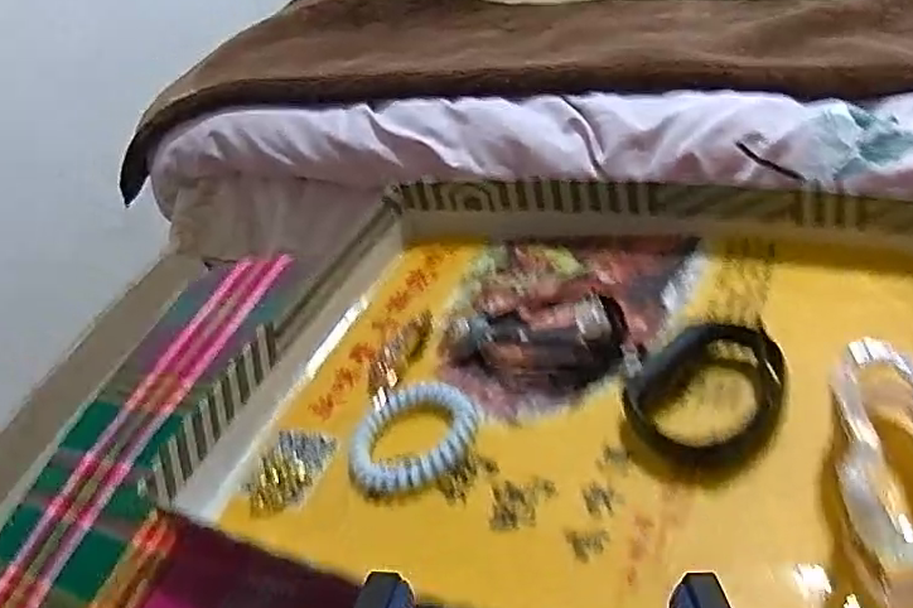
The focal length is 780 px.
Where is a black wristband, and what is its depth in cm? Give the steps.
Pixel: (691, 348)
Endpoints: (623, 390), (783, 400)
Apparent span = √((783 − 623)² + (400 − 390)²) = 160 px
Real span ≈ 5.9 cm
Depth = focal length × real span ÷ apparent span = 780 × 5.9 ÷ 160 = 28.8 cm
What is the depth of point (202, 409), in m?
0.316
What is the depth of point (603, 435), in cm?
29.3
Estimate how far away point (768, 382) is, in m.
0.277
